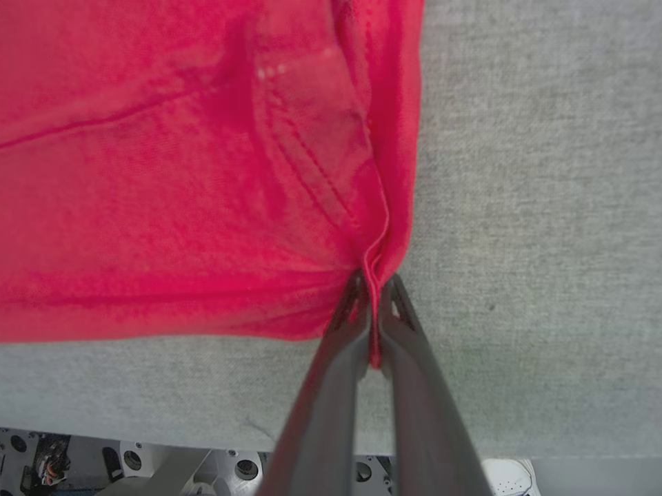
The surface at (625, 173) has a depth from the camera of 0.08 m.
From where the picture was taken, the garment seen at (127, 172) is about 0.10 m away.
The image puts the surface at (349, 76) at a depth of 0.08 m.
